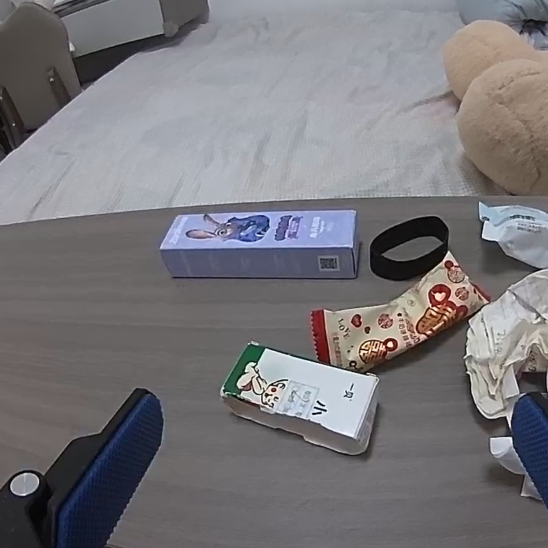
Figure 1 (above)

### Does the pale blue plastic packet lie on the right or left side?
right

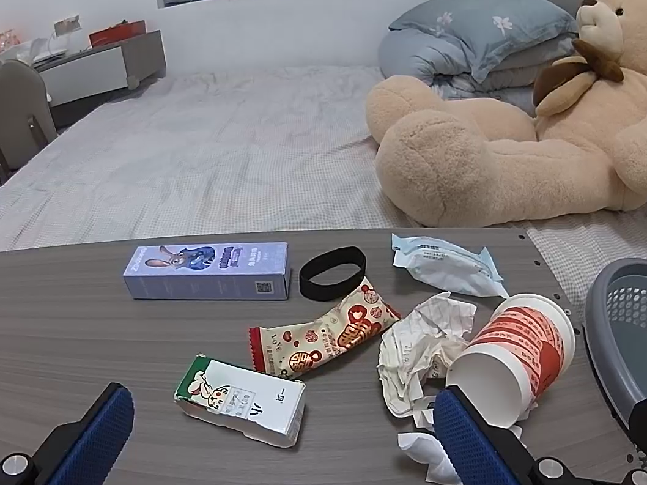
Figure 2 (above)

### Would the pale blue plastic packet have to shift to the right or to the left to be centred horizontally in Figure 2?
left

